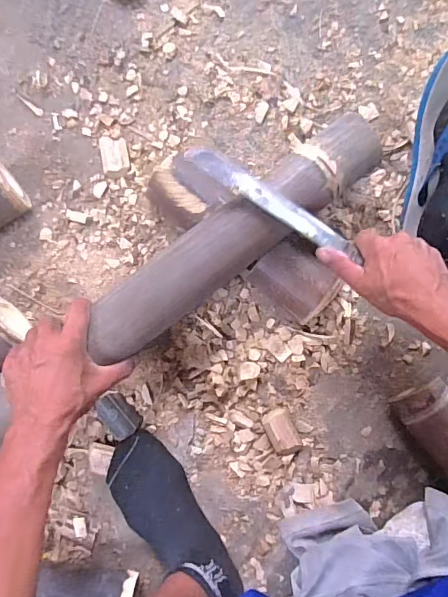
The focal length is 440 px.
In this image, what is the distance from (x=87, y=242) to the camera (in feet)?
2.080

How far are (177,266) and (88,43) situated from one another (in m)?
0.388

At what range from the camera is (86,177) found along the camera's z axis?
644 millimetres

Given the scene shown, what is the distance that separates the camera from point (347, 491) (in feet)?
1.919

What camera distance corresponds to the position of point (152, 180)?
586mm

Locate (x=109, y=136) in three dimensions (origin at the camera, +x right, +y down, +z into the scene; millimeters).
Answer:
(-163, -230, 641)

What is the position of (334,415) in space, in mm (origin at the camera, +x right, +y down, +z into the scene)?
(152, 161, 599)

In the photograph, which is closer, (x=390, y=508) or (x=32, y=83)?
(x=390, y=508)

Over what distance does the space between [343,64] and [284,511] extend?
2.076 ft

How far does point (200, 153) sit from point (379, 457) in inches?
18.04

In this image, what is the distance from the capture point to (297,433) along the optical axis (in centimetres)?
59.3

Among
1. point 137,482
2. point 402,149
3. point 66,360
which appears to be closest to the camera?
point 66,360

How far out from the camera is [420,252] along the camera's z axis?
1.503 ft

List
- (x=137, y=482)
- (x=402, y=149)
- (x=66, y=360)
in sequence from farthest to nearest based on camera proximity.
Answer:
(x=402, y=149) > (x=137, y=482) > (x=66, y=360)

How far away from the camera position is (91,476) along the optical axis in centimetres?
59.7

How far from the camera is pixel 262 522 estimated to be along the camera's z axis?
1.928 feet

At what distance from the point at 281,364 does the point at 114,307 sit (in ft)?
0.795

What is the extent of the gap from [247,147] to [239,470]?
0.456 metres

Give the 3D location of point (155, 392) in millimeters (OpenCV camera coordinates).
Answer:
(-94, 130, 606)

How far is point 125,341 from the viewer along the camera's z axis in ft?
1.663

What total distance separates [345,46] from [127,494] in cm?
69.0

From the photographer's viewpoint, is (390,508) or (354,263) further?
(390,508)
